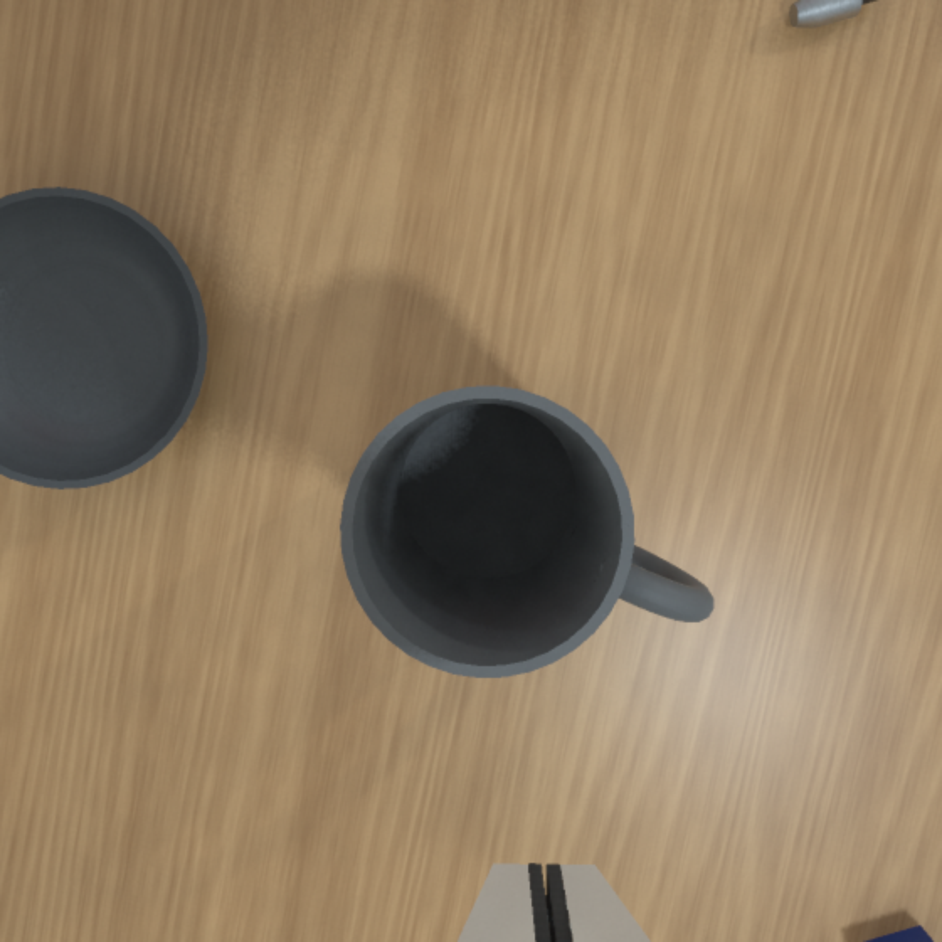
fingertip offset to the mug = left by 0.2 inches, up by 1.1 inches, forward by 7.0 inches
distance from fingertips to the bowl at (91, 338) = 10.2 inches
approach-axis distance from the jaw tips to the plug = 6.9 inches
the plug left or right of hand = right
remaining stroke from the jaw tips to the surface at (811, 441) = 7.1 inches
